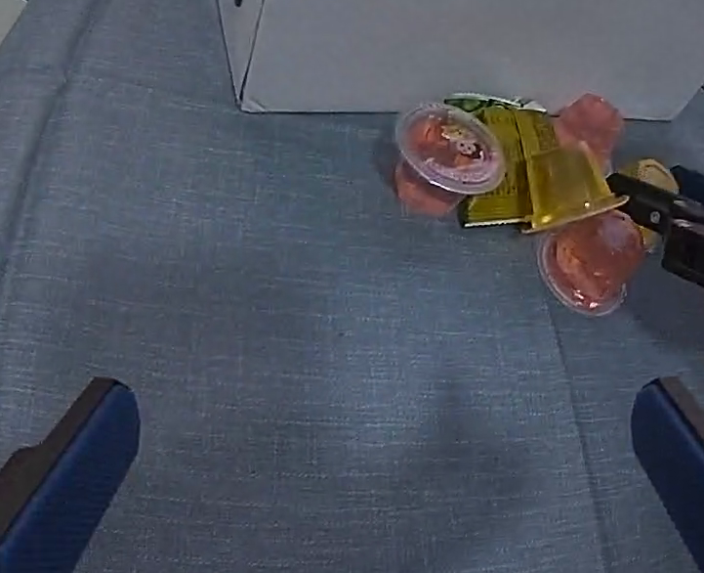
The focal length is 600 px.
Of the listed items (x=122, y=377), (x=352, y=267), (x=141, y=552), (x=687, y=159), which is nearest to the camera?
(x=141, y=552)

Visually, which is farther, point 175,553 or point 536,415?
point 536,415

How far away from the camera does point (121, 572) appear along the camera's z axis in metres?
0.148

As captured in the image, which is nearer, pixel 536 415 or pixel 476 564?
pixel 476 564

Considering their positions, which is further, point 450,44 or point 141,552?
point 450,44

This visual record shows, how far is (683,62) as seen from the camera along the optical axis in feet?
0.955

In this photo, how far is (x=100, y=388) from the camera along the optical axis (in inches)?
4.08

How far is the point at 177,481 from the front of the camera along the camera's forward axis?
0.545ft

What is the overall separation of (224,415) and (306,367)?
0.105 ft

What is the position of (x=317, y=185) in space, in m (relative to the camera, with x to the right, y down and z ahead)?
(-0.014, -0.040, 0.236)

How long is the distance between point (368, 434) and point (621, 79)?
0.775ft

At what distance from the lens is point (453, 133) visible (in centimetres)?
23.2

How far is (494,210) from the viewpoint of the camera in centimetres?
24.4

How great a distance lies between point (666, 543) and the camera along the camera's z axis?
7.69 inches

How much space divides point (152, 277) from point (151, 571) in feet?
0.315

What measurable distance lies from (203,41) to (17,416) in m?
0.187

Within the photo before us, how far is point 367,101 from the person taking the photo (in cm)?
25.8

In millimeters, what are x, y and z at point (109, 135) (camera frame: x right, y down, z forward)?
(-97, -57, 218)

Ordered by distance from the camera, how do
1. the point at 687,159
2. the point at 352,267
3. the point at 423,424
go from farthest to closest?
the point at 687,159
the point at 352,267
the point at 423,424

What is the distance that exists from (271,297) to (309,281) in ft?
0.050

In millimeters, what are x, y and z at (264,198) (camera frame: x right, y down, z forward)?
(-34, -33, 226)

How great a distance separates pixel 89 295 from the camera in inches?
7.30
